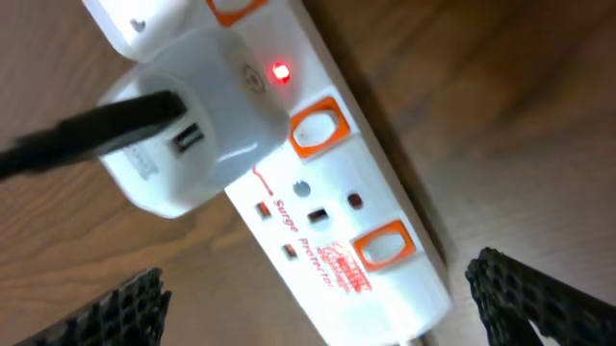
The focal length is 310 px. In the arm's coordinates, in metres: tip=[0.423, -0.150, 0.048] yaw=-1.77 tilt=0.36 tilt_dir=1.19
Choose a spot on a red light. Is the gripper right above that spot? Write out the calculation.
Red light: pixel (280, 71)
Spot straight below the gripper: (338, 223)
Offset right in the image ≈ -0.022 m
Offset up in the image ≈ 0.060 m
Image right, in the arm's axes = (cos(yaw), sin(yaw)) = (cos(-1.77), sin(-1.77)) = (-0.198, -0.980)
Image up, in the arm's axes = (-sin(yaw), cos(yaw)) = (0.980, -0.198)
Move = offset right · image right + offset up · image up = -0.022 · (-0.198, -0.980) + 0.060 · (0.980, -0.198) = (0.063, 0.010) m
Target = tip + move = (0.423, -0.150) + (0.063, 0.010) = (0.486, -0.140) m
Length of the move = √(0.063² + 0.010²) = 0.064 m
Lined up (within 0.02 m)? 0.064 ≥ 0.02, so no
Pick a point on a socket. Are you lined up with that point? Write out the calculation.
Socket: pixel (327, 192)
Spot straight below the gripper: (338, 223)
Offset right in the image ≈ -0.005 m
Offset up in the image ≈ 0.013 m
Image right, in the arm's axes = (cos(yaw), sin(yaw)) = (cos(-1.77), sin(-1.77)) = (-0.198, -0.980)
Image up, in the arm's axes = (-sin(yaw), cos(yaw)) = (0.980, -0.198)
Move = offset right · image right + offset up · image up = -0.005 · (-0.198, -0.980) + 0.013 · (0.980, -0.198) = (0.014, 0.002) m
Target = tip + move = (0.423, -0.150) + (0.014, 0.002) = (0.437, -0.148) m
Length of the move = √(0.014² + 0.002²) = 0.014 m
Lined up (within 0.02 m)? 0.014 < 0.02, so yes
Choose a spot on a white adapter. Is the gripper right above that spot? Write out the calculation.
White adapter: pixel (188, 135)
Spot straight below the gripper: (338, 223)
Offset right in the image ≈ -0.037 m
Offset up in the image ≈ 0.043 m
Image right, in the arm's axes = (cos(yaw), sin(yaw)) = (cos(-1.77), sin(-1.77)) = (-0.198, -0.980)
Image up, in the arm's axes = (-sin(yaw), cos(yaw)) = (0.980, -0.198)
Move = offset right · image right + offset up · image up = -0.037 · (-0.198, -0.980) + 0.043 · (0.980, -0.198) = (0.049, 0.028) m
Target = tip + move = (0.423, -0.150) + (0.049, 0.028) = (0.472, -0.122) m
Length of the move = √(0.049² + 0.028²) = 0.056 m
Lined up (within 0.02 m)? 0.056 ≥ 0.02, so no
